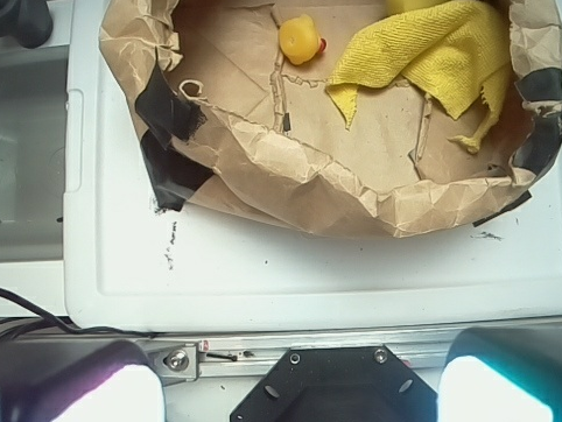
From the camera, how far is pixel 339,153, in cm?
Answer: Around 28.0 cm.
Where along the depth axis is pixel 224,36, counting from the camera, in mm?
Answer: The depth is 296 mm.
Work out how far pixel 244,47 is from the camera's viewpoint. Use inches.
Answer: That's 11.6 in.
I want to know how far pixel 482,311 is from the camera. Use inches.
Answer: The camera is 10.6 in from pixel 482,311.
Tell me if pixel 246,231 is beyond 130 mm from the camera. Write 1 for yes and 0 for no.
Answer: 1
